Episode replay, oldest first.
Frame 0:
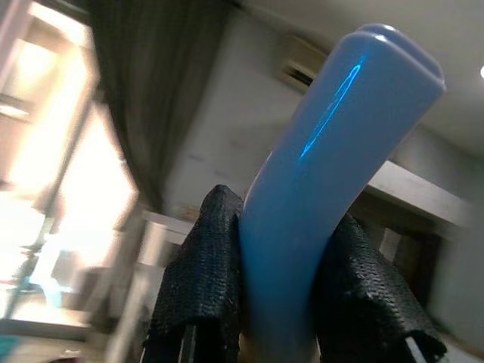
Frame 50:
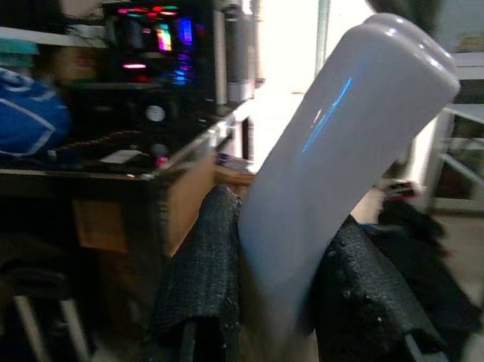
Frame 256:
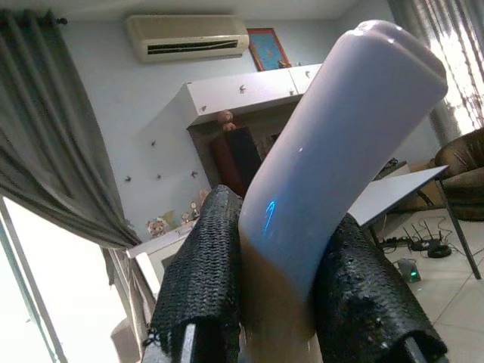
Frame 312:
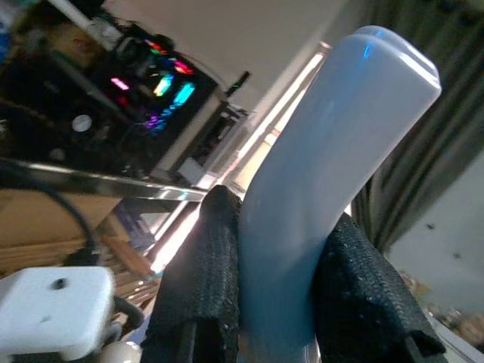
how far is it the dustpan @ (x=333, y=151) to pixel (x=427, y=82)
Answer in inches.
~1 inch.
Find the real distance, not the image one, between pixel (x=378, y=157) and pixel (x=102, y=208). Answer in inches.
~36 inches.
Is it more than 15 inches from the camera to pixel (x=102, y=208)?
Yes.
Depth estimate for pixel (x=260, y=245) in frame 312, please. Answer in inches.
~3 inches.
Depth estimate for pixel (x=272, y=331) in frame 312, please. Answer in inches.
~3 inches.
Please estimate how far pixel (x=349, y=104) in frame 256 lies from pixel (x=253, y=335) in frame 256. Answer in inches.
~2 inches.
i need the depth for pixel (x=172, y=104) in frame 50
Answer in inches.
~41 inches.
